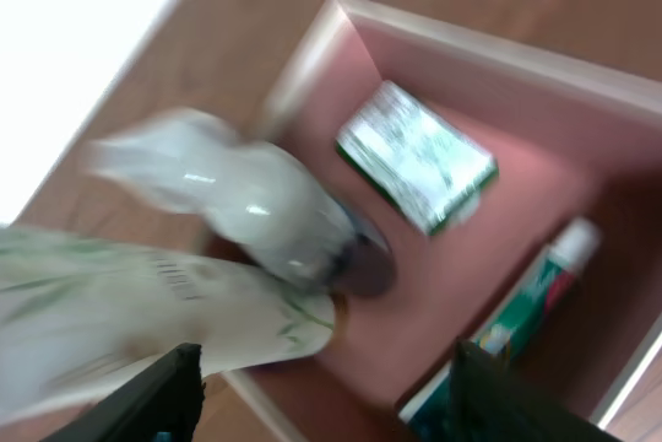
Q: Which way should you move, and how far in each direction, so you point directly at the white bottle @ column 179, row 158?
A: left by 45mm, up by 33mm
